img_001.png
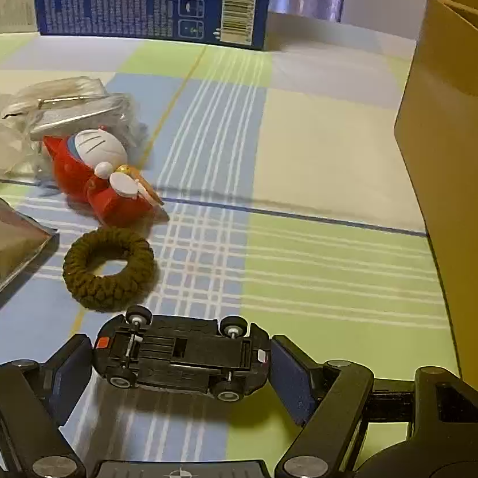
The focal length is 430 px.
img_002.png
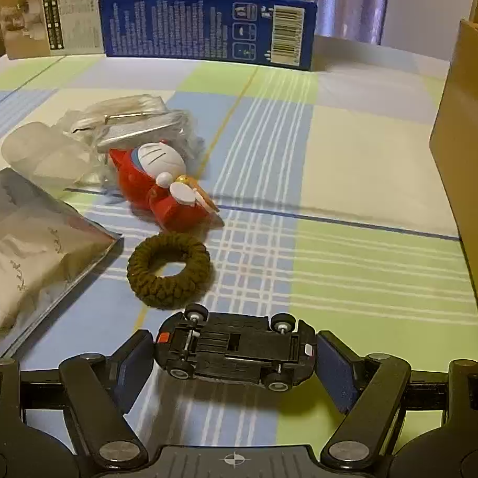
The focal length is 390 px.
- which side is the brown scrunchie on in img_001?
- left
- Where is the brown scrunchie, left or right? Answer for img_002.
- left
